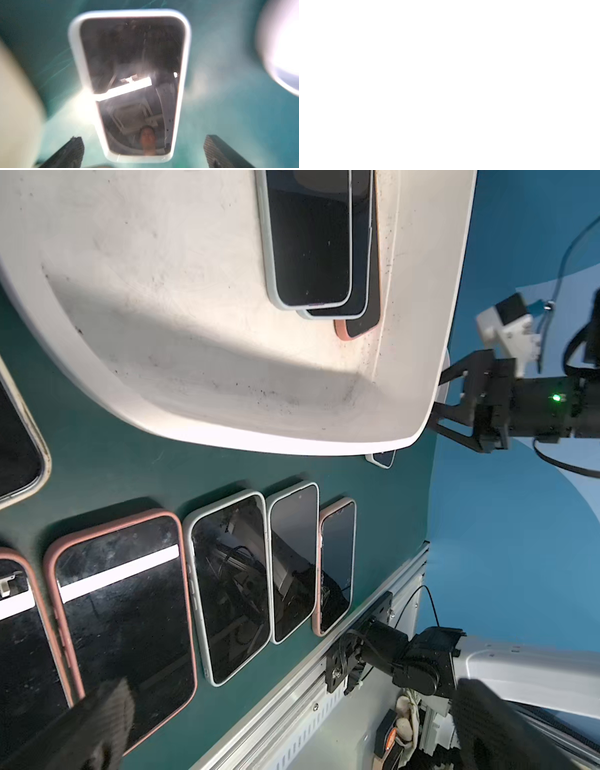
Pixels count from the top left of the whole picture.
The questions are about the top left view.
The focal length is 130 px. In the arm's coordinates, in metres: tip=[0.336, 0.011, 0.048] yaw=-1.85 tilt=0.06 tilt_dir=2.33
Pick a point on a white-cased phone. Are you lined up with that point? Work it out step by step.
White-cased phone: at (130, 82)
Going straight down, the gripper lands at: (143, 107)
Error right in the picture ~ -0.011 m
Error up in the picture ~ 0.027 m
Picture right, in the arm's axes = (cos(yaw), sin(yaw)) = (cos(-1.85), sin(-1.85)) = (-0.276, -0.961)
Picture up, in the arm's axes = (-sin(yaw), cos(yaw)) = (0.961, -0.276)
Move = error right * picture right + error up * picture up = -0.011 * (-0.276, -0.961) + 0.027 * (0.961, -0.276) = (0.029, 0.003) m
Goal = tip + move = (0.336, 0.011) + (0.029, 0.003) = (0.365, 0.014) m
Distance to move = sqrt(0.029**2 + 0.003**2) = 0.029 m
Lined up (within 0.02 m)? 0.029 >= 0.02, so no
